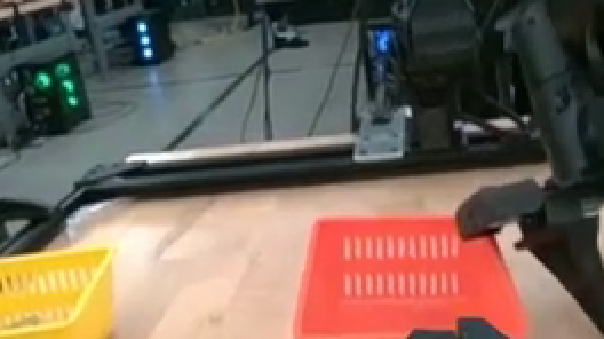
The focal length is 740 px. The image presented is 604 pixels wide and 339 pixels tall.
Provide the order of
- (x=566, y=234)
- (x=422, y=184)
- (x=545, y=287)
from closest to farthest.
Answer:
(x=566, y=234), (x=545, y=287), (x=422, y=184)

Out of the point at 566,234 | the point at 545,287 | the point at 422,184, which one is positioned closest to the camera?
the point at 566,234

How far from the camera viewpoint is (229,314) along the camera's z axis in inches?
20.31

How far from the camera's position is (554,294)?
466mm

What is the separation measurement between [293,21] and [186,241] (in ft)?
2.499

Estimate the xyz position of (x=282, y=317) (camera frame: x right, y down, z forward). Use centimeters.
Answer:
(-1.2, 10.0, 50.0)

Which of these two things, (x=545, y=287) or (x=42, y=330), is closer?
(x=42, y=330)

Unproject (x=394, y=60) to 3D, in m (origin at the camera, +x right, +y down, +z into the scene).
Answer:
(0.091, -0.104, 0.715)

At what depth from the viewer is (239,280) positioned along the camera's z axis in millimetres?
567

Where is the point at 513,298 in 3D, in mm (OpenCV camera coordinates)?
(108, 66, 364)

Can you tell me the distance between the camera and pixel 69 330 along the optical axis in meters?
0.420

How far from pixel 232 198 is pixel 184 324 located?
0.828 ft

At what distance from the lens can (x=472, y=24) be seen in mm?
674

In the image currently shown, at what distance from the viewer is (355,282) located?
1.502ft

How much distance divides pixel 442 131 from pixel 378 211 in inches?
5.24

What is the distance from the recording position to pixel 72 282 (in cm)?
51.8

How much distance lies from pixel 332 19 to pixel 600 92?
91.9 cm

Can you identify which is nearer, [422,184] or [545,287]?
[545,287]

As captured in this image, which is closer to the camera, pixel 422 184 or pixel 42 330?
pixel 42 330

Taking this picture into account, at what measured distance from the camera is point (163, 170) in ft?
2.696

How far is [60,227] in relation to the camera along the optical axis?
72.6cm

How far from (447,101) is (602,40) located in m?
0.339

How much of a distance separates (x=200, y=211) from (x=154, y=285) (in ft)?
0.490
